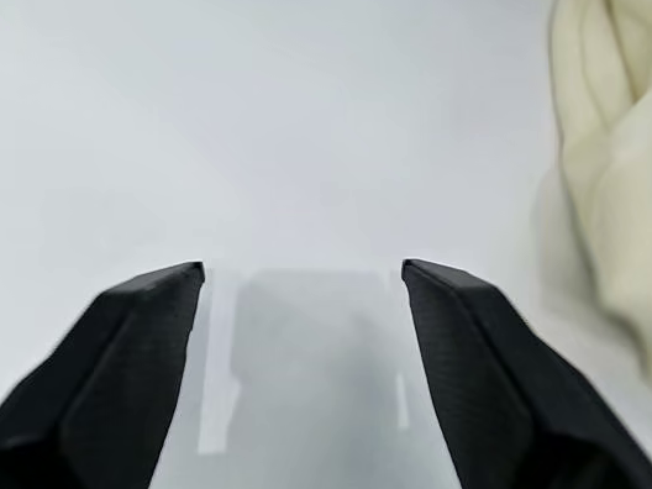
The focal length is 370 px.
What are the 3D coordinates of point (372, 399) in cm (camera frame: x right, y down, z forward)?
(1.4, 4.7, 10.9)

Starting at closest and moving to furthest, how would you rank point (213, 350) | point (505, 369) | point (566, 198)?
1. point (505, 369)
2. point (213, 350)
3. point (566, 198)

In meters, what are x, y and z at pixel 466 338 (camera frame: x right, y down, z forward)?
(0.024, 0.016, 0.064)

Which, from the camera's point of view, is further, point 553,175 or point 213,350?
point 553,175

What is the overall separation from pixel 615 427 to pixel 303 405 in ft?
0.249

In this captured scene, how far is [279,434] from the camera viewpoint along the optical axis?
0.336ft

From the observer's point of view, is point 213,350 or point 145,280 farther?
point 213,350

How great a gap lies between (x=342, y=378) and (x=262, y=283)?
0.129ft

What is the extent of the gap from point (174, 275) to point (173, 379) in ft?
0.075

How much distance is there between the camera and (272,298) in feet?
0.392

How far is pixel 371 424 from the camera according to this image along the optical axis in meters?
0.106

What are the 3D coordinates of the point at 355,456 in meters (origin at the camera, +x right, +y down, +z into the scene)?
(0.008, 0.059, 0.101)

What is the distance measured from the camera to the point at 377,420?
10.6cm

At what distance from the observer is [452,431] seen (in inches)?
2.78

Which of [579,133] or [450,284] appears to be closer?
[450,284]

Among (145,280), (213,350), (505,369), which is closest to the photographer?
(505,369)

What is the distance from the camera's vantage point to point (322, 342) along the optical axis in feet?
0.379

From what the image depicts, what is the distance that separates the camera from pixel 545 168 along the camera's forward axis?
0.534 feet

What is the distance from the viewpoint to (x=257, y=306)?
0.118 m

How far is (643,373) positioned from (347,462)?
0.112 metres

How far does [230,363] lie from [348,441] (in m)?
0.041

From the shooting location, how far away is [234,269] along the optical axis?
0.121 m
